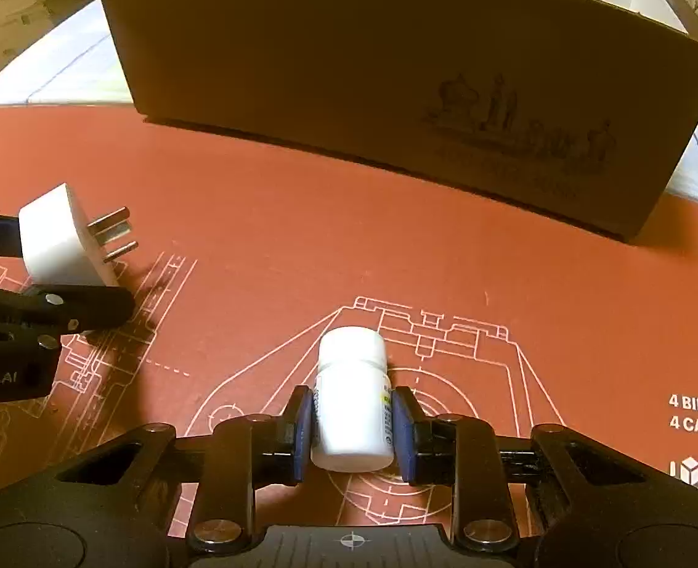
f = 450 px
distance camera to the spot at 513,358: 18 cm
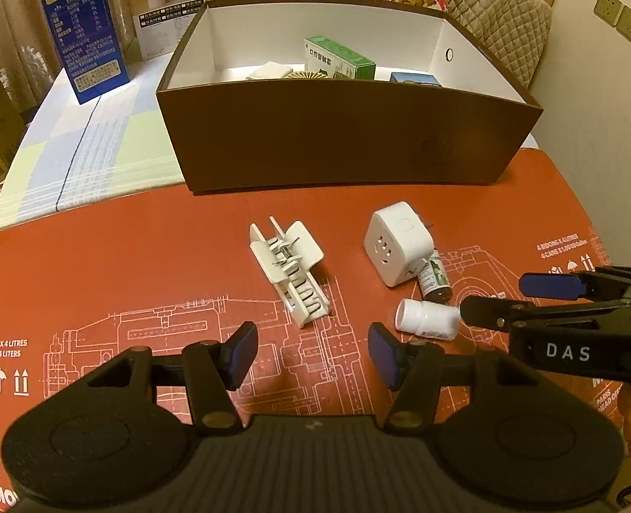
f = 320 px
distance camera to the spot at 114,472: 4 cm
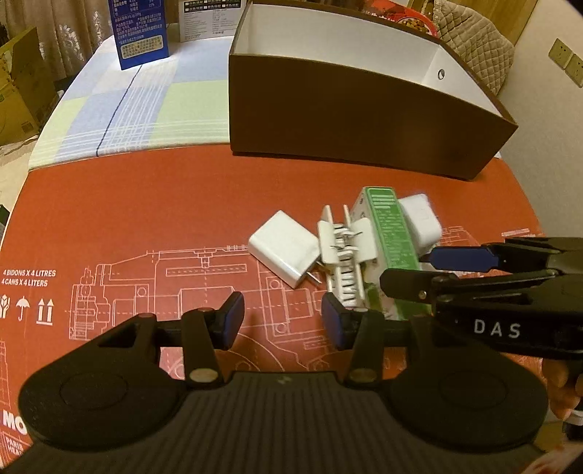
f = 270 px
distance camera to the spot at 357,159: 30 cm
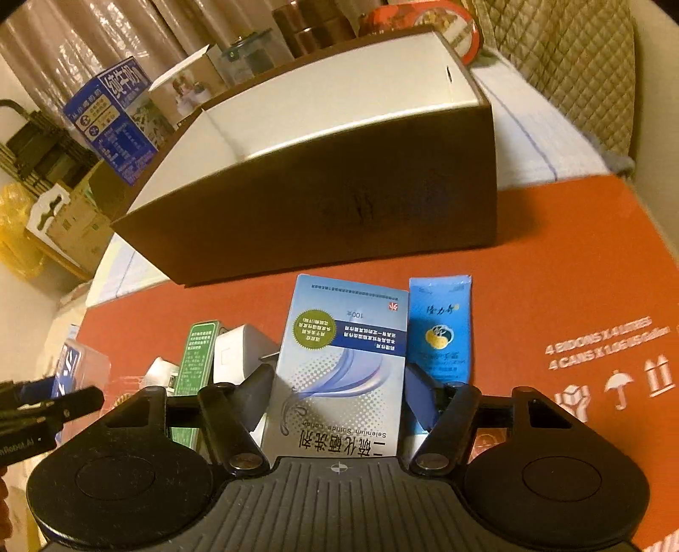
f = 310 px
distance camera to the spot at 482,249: 23 cm
